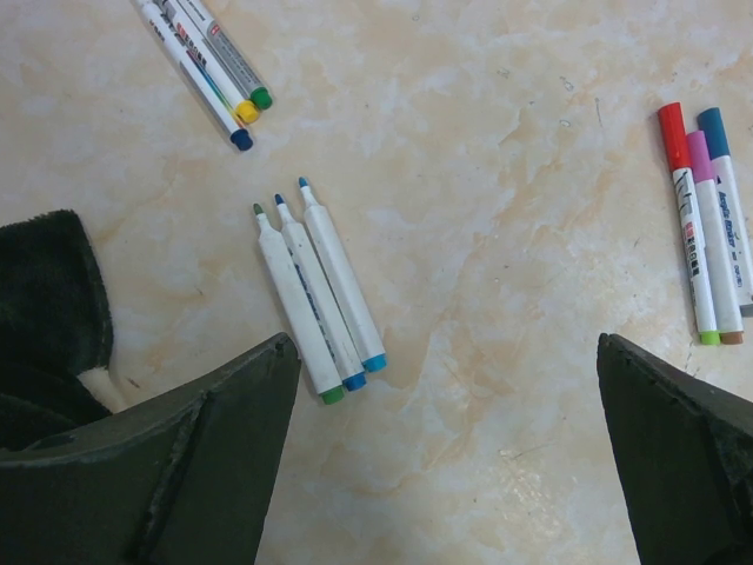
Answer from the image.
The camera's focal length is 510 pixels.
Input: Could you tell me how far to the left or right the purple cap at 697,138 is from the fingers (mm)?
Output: 143mm to the right.
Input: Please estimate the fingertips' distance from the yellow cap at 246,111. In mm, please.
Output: 202mm.
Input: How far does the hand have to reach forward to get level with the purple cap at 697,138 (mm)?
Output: 170mm.
